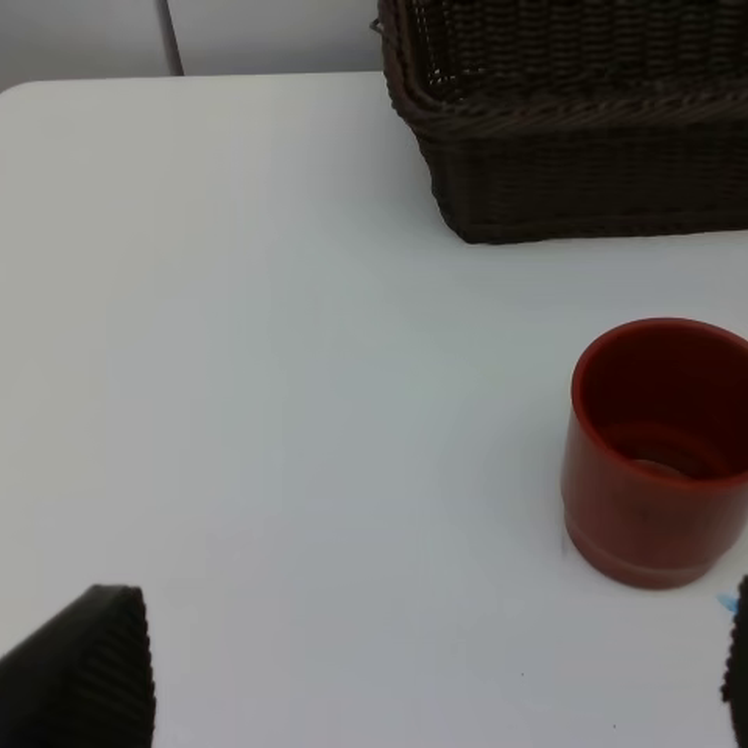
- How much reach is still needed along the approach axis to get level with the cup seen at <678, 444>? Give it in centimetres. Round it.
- about 29 centimetres
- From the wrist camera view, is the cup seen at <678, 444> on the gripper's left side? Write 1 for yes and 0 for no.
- 0
